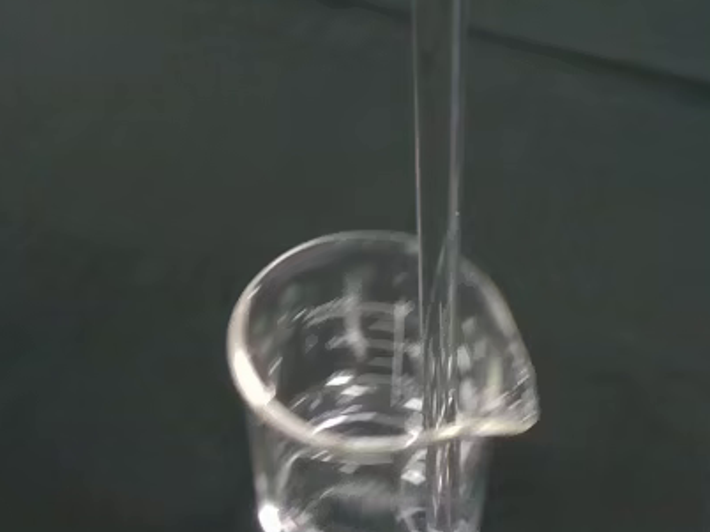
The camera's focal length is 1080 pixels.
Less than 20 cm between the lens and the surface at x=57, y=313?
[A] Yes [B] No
B

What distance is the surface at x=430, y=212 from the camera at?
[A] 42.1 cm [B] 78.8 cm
A

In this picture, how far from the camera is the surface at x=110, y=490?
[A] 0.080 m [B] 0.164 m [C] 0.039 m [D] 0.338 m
D

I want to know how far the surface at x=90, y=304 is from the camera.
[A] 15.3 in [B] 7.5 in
A

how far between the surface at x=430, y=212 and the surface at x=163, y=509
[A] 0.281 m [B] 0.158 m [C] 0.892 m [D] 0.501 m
B

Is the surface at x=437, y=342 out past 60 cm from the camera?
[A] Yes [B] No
B

